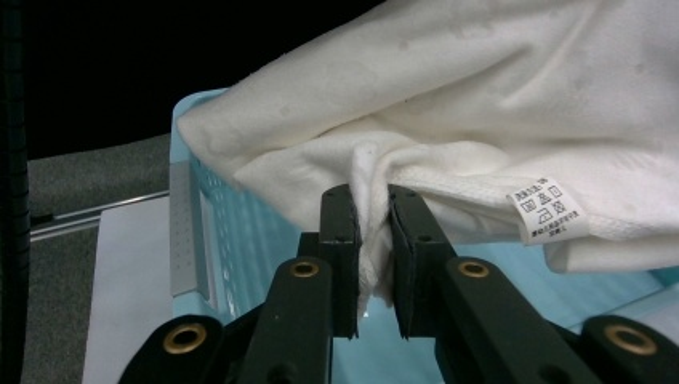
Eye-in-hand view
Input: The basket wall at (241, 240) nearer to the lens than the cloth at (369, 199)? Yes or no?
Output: no
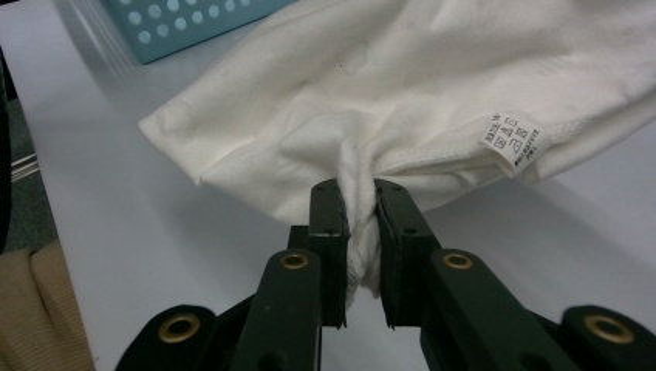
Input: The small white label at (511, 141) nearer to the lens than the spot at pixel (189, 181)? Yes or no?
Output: yes
